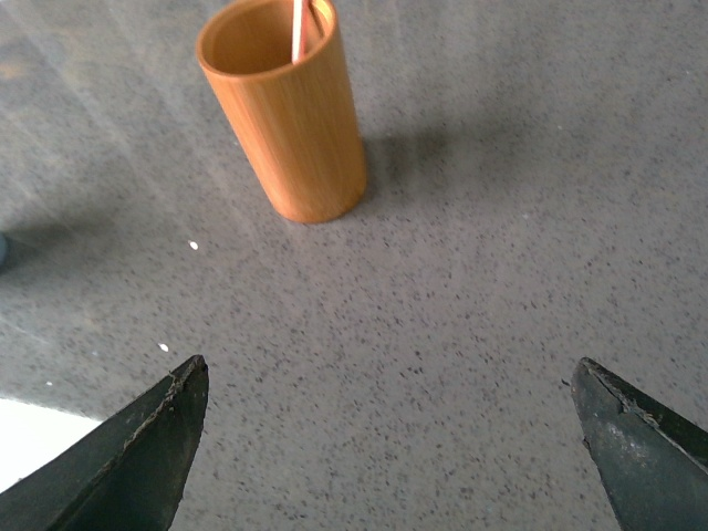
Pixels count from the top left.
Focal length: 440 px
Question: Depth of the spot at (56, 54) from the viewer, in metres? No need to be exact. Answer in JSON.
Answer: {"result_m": 0.50}

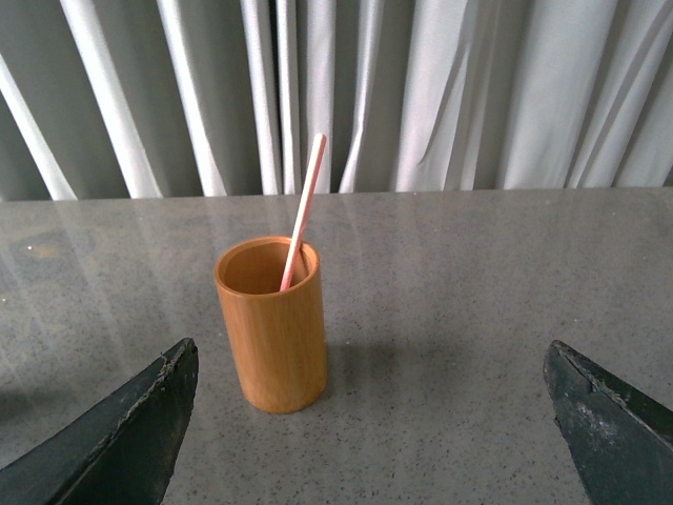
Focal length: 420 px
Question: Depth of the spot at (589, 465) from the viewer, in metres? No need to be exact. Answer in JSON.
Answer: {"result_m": 0.08}

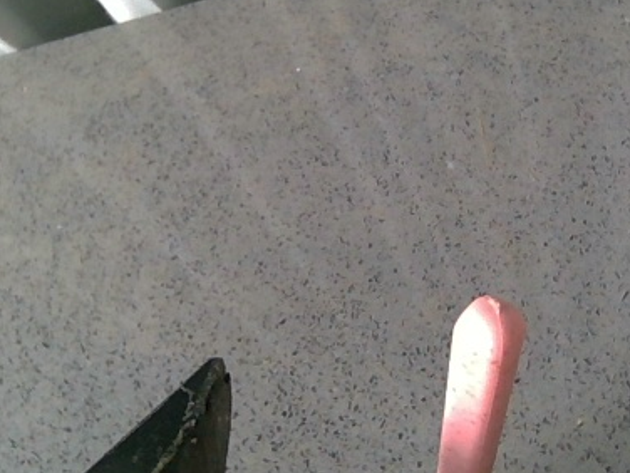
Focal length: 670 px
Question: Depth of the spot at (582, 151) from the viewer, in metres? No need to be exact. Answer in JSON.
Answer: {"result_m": 0.31}

